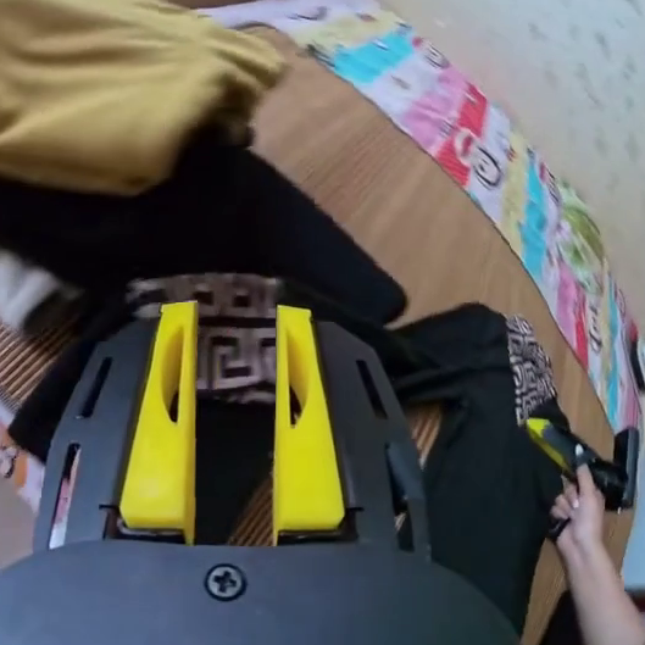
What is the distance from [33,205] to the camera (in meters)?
0.153

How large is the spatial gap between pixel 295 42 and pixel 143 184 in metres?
0.727

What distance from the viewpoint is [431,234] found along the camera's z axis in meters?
0.592

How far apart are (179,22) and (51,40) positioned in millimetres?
109

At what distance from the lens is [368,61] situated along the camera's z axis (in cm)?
75.9

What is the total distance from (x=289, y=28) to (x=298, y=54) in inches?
5.04

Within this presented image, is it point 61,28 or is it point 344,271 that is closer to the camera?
point 61,28

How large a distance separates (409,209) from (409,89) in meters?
0.481

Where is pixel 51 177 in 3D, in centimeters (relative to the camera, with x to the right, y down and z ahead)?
(-14.8, -8.4, 14.2)

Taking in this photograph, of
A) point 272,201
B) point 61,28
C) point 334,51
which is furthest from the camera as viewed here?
point 334,51

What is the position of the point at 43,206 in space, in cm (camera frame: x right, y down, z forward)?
(-16.7, -7.3, 15.6)

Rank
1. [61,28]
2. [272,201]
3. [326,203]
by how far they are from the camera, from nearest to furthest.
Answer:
[61,28], [272,201], [326,203]

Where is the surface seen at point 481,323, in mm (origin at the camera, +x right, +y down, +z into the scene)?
(255, 3, 532)

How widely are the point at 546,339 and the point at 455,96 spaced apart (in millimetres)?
794

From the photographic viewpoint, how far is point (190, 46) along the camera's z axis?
0.583 ft

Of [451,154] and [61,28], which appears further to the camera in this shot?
[451,154]

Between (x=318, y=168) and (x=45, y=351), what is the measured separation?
44.4 cm

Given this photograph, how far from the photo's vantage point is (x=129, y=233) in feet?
0.600

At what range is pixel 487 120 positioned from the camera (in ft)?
3.382

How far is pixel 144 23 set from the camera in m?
0.163

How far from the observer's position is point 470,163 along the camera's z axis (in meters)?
0.801

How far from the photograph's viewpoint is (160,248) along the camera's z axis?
7.94 inches

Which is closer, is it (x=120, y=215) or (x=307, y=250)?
(x=120, y=215)
